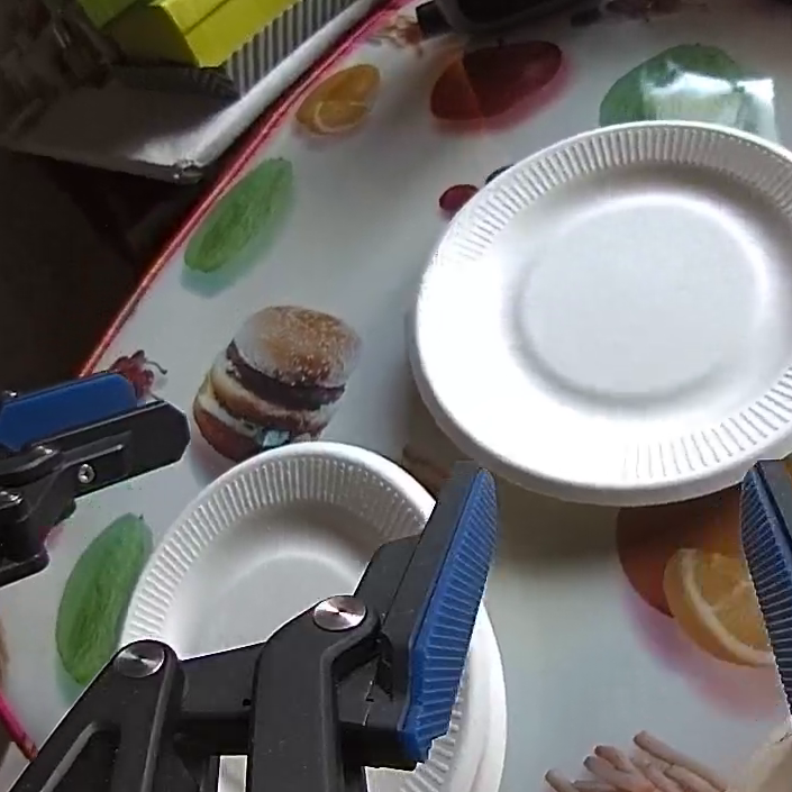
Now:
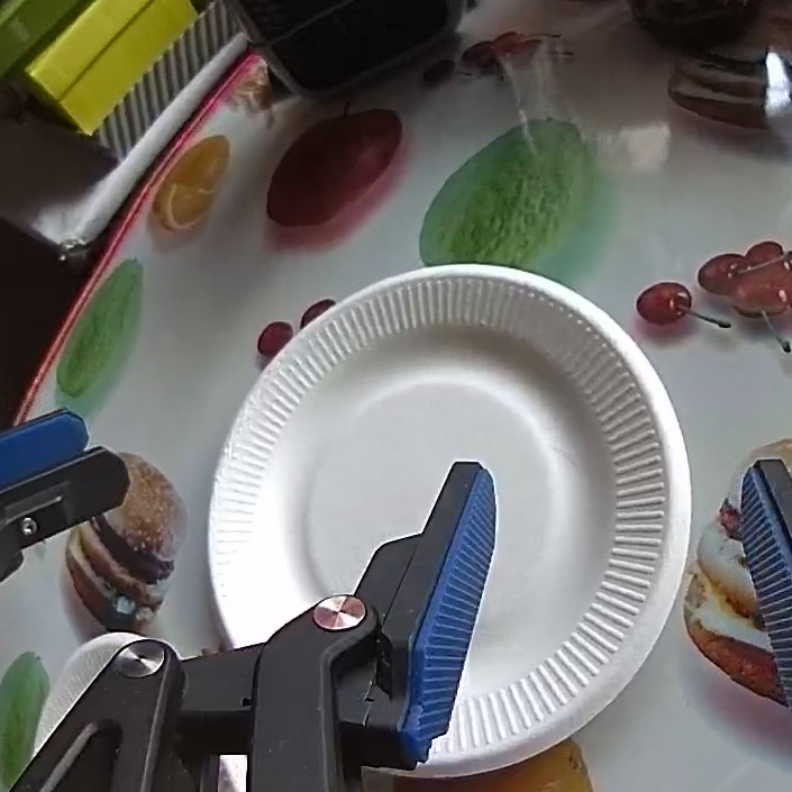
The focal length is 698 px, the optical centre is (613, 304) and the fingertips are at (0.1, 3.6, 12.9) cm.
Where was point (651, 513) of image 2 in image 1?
out of view
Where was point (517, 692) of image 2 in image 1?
[727, 431]
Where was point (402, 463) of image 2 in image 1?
[613, 262]
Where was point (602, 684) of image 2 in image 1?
out of view
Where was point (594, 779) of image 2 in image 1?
out of view
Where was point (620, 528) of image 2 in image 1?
out of view
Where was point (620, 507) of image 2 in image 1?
out of view
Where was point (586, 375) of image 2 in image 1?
[781, 192]
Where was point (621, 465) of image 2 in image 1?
out of view
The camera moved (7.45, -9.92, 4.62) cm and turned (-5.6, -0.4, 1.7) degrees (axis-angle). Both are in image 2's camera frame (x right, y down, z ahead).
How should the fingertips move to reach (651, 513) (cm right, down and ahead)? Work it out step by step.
In image 1: out of view, so can't triangulate
Depth by eye ≈ 19.7 cm
Right of the camera ≈ 1.1 cm
Down from the camera ≈ 6.1 cm
Offset = (right, down, depth) - fingertips = (1.1, 6.1, 19.7) - (0.1, 3.6, 12.9) = (1.0, 2.5, 6.8) cm
Between the fingers? no
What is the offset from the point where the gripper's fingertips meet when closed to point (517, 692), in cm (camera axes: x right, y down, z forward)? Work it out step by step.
In image 1: (727, 431)
Lens distortion: too large to triangulate
Depth by eye ≈ 17.8 cm
Right of the camera ≈ -2.8 cm
Down from the camera ≈ 11.2 cm
Offset = (right, down, depth) - fingertips = (-2.8, 11.2, 17.8) - (0.1, 3.6, 12.9) = (-2.9, 7.6, 4.9) cm
Between the fingers? no
